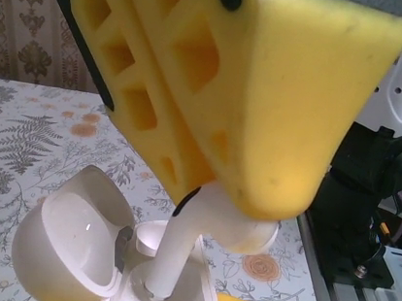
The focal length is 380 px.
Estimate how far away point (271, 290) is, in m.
0.371
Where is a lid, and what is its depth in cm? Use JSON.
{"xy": [67, 248], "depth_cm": 6.5}
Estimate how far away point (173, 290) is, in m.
0.078
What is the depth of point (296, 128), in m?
0.057
